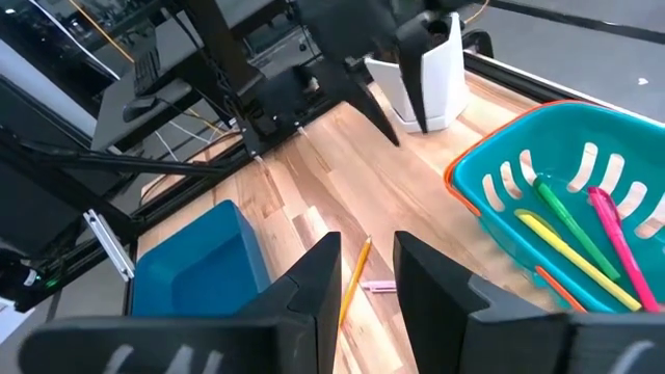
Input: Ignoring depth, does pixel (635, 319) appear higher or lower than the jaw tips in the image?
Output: Lower
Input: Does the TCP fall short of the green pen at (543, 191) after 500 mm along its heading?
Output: No
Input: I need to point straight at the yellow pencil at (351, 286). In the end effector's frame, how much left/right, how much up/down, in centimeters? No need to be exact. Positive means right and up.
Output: [1, -21]
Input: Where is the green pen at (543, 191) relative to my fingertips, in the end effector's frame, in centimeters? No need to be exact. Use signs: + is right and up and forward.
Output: [23, -9, 27]
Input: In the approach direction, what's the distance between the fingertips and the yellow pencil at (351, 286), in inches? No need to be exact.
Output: 10
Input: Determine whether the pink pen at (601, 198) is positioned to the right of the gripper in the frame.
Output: Yes
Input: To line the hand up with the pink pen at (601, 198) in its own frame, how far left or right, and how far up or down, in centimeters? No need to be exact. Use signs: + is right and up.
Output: [27, -8]
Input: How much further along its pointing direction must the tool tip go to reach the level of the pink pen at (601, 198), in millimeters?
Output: 235
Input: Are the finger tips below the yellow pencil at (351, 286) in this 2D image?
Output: No
